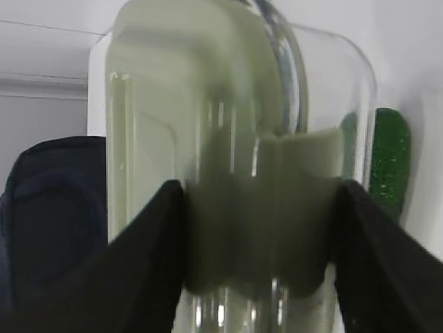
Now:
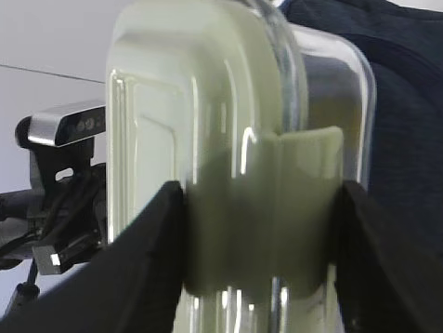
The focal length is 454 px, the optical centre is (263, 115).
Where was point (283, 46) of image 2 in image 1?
moved
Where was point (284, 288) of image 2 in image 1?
moved
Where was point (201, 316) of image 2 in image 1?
moved
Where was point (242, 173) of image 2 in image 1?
moved
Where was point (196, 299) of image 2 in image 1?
moved
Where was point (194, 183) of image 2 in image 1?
moved
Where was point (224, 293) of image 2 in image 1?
moved
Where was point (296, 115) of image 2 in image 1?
moved
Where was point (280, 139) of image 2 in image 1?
moved
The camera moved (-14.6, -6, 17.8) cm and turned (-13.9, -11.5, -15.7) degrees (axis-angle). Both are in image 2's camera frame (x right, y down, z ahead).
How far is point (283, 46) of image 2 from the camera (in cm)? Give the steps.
In image 1: it moved, so can't triangulate
Estimated depth ≈ 10.5 cm
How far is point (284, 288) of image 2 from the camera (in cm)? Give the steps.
In image 1: it moved, so can't triangulate
Estimated depth ≈ 10.1 cm
